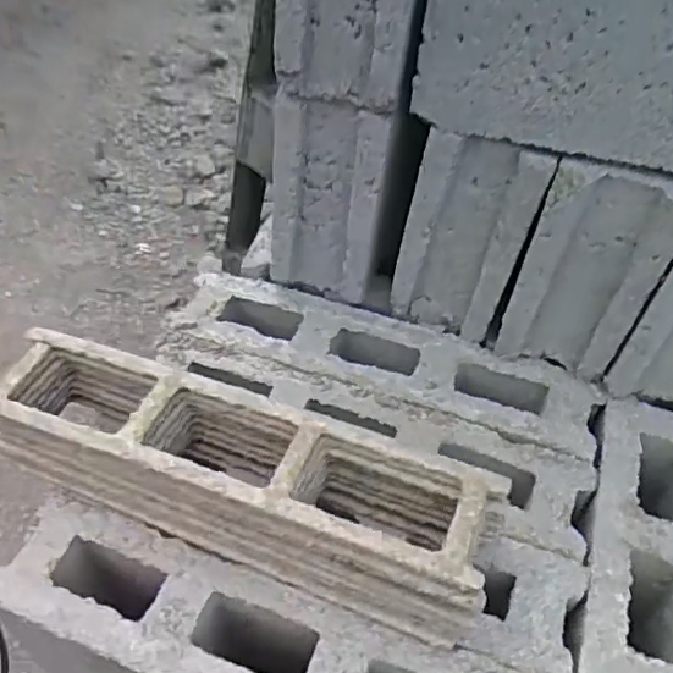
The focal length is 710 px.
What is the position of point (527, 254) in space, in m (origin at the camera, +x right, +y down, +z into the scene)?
(0.151, -0.064, 0.597)

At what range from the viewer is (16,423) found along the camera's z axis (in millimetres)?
500

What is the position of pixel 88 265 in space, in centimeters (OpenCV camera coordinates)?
(-75.2, -21.4, 211.5)

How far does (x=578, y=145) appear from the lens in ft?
1.764

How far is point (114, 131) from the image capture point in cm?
263.1

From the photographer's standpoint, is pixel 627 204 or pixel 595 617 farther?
pixel 627 204

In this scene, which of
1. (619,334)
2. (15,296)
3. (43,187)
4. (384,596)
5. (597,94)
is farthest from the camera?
(43,187)

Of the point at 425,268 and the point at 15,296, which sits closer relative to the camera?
the point at 425,268

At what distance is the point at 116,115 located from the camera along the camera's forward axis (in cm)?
271.3

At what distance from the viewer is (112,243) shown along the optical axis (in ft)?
7.031

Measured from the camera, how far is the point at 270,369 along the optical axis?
0.649 m

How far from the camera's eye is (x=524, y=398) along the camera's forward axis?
685mm

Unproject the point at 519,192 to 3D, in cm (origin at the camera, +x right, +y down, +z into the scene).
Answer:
(13.6, -10.7, 56.5)

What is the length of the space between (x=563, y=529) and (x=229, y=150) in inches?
86.15

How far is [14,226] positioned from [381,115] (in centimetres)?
183.2

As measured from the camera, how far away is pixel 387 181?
607 millimetres

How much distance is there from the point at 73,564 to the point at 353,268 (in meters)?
0.353

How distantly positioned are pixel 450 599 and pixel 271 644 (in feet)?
0.424

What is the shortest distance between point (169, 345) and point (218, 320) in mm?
61

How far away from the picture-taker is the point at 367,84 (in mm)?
539

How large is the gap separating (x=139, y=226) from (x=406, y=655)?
195.8cm

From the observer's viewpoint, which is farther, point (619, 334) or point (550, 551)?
point (619, 334)

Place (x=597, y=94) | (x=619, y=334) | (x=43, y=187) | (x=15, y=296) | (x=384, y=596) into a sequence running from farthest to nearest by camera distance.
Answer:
(x=43, y=187)
(x=15, y=296)
(x=619, y=334)
(x=597, y=94)
(x=384, y=596)
